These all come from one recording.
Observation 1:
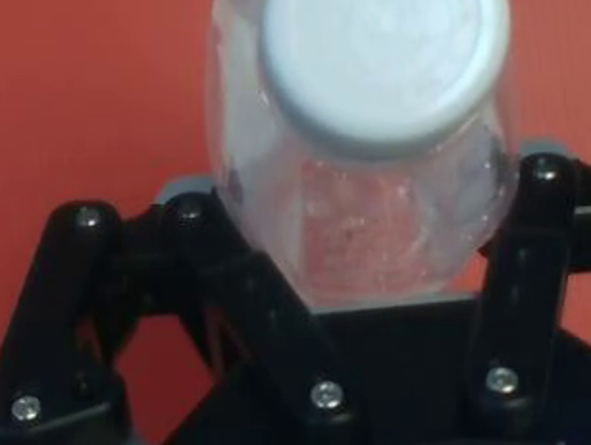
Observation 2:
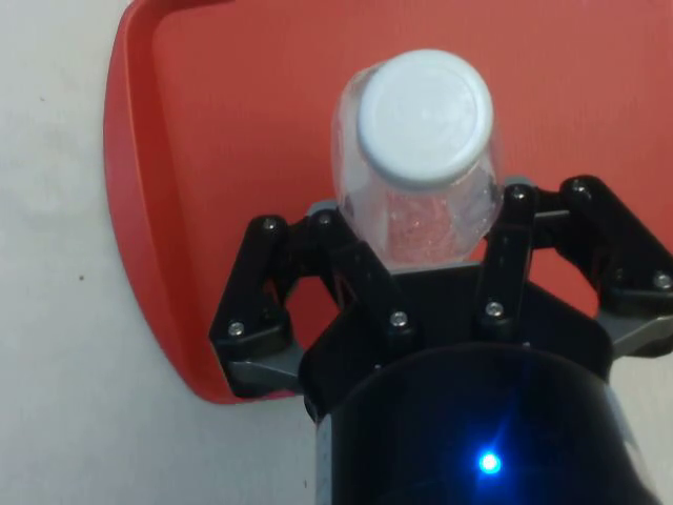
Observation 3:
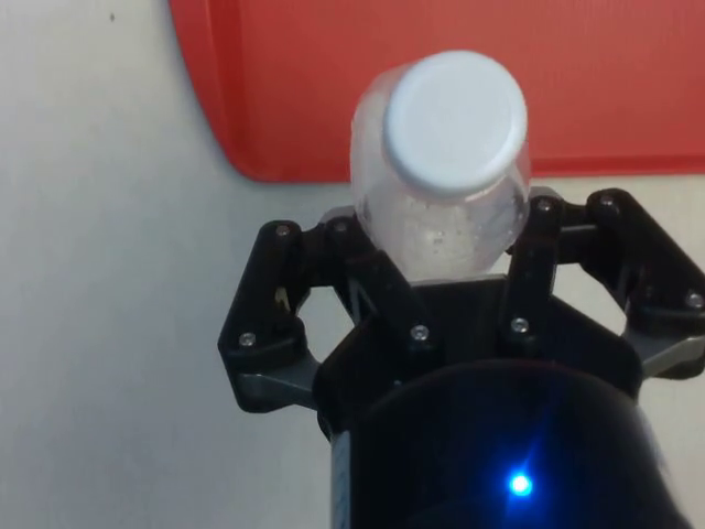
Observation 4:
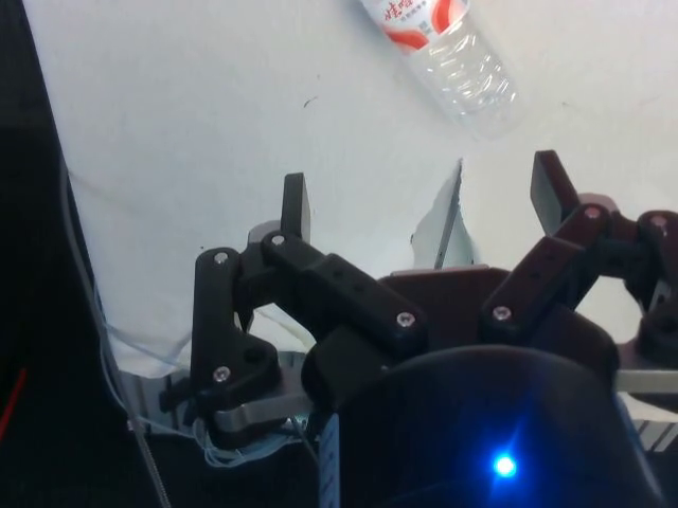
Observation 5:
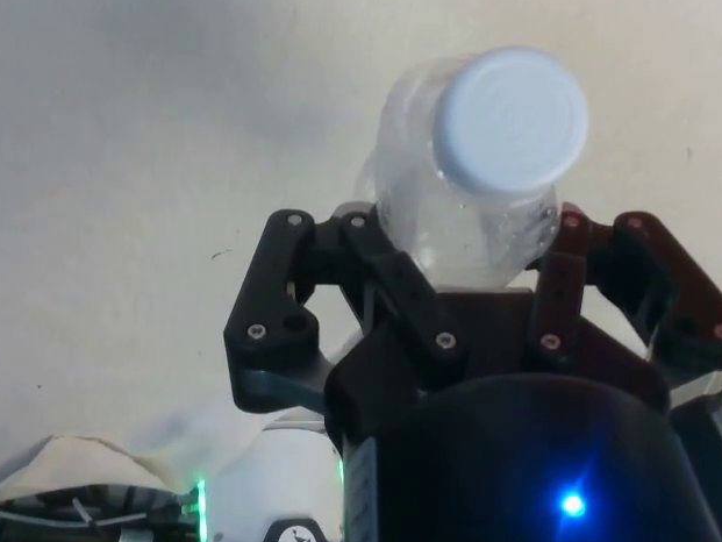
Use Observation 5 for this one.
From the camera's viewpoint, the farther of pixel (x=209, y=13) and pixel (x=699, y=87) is pixel (x=699, y=87).
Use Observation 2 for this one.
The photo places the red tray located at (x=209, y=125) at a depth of 40.9 centimeters.
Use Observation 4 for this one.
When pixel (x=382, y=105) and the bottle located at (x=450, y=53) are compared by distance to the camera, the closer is the bottle located at (x=450, y=53).
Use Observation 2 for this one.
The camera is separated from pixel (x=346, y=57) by 40.0 centimeters.
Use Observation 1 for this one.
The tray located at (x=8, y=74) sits 39.9 centimeters from the camera.
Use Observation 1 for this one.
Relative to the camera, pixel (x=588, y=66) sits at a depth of 40.8 centimeters.
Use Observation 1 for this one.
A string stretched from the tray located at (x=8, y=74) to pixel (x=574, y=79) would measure 19.2 centimeters.
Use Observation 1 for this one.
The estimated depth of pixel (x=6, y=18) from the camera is 39.9 centimeters.
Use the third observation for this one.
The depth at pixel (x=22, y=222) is 44.1 centimeters.
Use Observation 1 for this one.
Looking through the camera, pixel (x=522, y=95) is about 40.6 centimeters away.
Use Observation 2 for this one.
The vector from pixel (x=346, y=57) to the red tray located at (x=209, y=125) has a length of 9.6 centimeters.
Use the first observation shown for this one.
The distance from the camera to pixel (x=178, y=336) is 39.6 centimeters.
